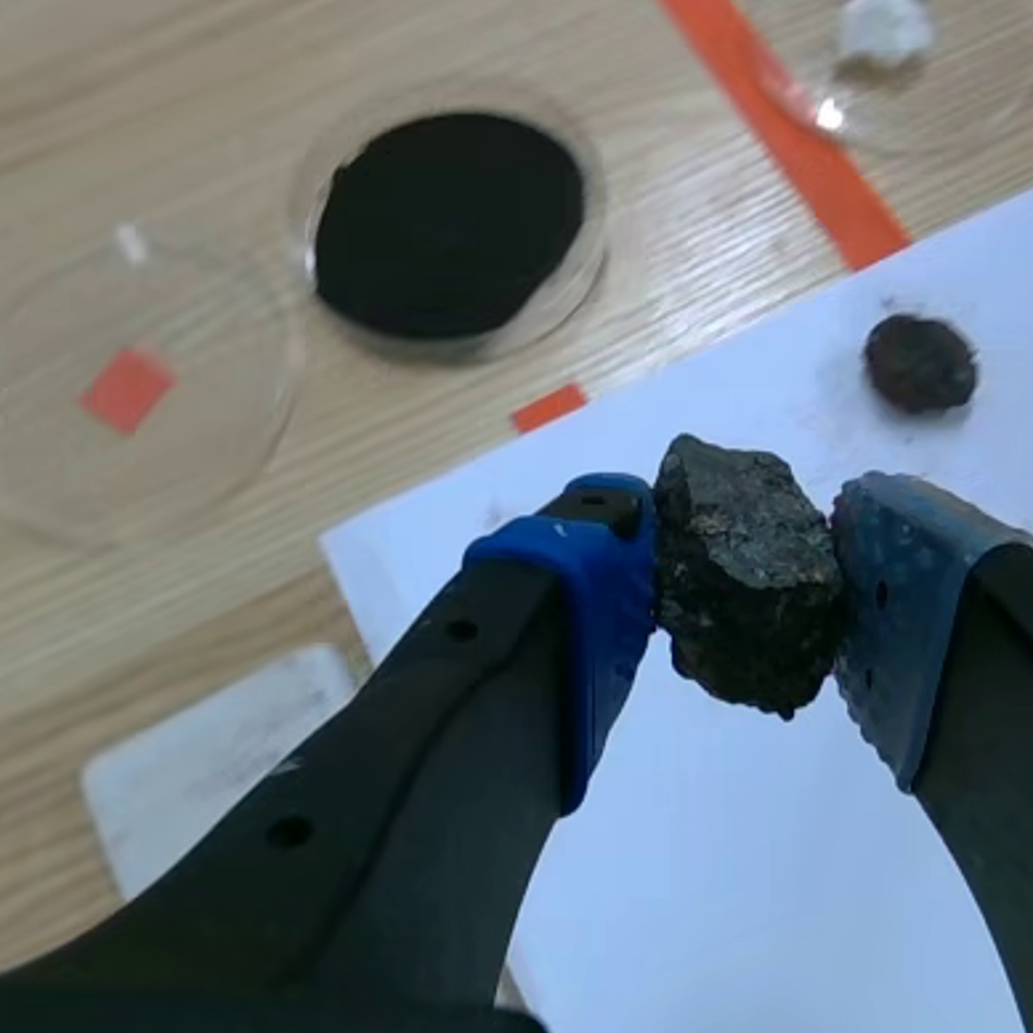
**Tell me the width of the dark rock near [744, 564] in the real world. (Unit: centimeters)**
2.4 cm.

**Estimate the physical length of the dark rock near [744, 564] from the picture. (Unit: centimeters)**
3.5 cm.

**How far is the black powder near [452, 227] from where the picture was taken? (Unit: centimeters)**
29.7 cm.

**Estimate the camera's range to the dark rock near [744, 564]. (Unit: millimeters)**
136 mm.

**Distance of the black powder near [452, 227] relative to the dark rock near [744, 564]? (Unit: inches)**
7.8 in.

